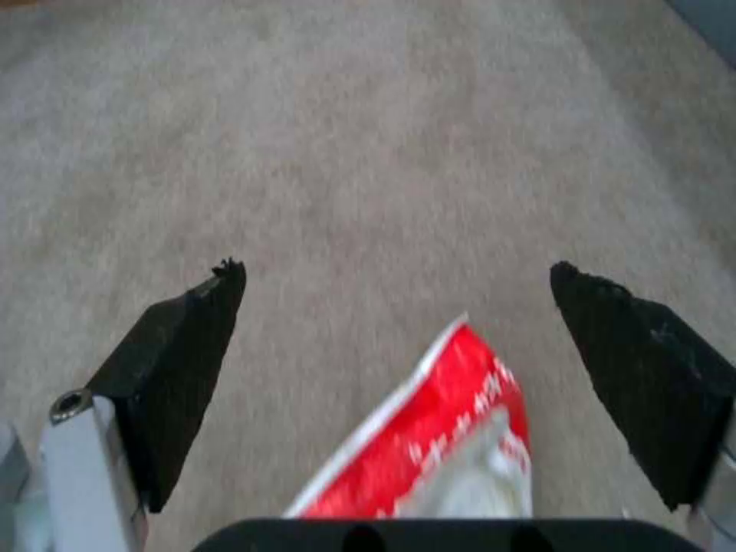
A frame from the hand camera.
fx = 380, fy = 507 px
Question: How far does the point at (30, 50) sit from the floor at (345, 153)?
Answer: 61.8 cm or so.

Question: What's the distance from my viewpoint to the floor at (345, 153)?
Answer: I'd say 40.2 cm.

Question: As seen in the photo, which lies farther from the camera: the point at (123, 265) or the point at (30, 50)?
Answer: The point at (30, 50) is further away.

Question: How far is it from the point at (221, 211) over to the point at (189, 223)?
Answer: Best guess: 3.3 cm.

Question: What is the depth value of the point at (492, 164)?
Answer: It's 36.7 cm away.

